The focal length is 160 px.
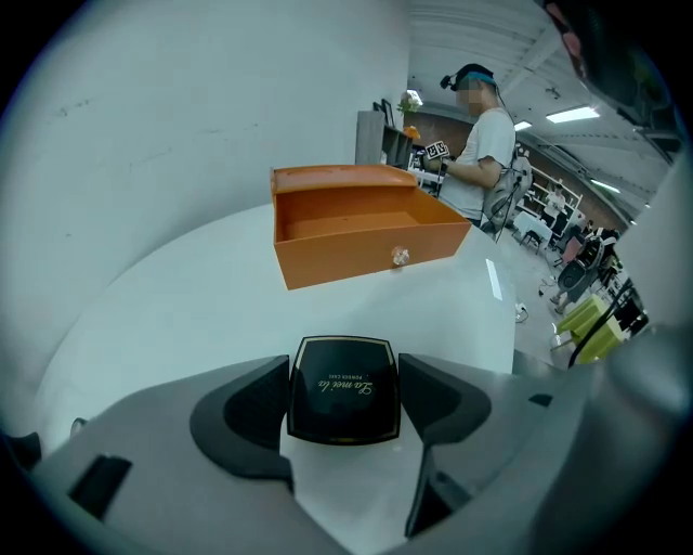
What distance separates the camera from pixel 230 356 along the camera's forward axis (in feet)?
0.348

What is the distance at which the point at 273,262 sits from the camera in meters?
0.187

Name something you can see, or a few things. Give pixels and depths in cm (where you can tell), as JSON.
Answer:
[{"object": "open orange box", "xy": [363, 233], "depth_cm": 13.6}, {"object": "black compact", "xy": [343, 385]}]

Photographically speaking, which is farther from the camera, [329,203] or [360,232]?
[329,203]

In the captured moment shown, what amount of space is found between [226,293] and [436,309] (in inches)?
8.51

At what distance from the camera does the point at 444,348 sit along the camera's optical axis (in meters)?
0.120

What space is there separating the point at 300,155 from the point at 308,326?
557mm

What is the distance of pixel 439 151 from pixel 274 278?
0.929m

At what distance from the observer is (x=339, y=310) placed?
14.5 cm

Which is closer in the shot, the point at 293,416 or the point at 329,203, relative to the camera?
the point at 293,416

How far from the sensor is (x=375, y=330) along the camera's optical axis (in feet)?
0.434

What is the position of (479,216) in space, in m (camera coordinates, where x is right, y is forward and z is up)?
(0.712, 0.712, 0.327)

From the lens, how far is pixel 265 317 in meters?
0.135

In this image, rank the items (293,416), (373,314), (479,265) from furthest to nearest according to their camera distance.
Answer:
(479,265), (373,314), (293,416)

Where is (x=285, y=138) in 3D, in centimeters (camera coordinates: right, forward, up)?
(-17.9, 37.4, 40.3)

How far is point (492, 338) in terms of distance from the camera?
124mm

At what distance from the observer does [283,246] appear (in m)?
0.121

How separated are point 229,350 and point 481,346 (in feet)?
0.722
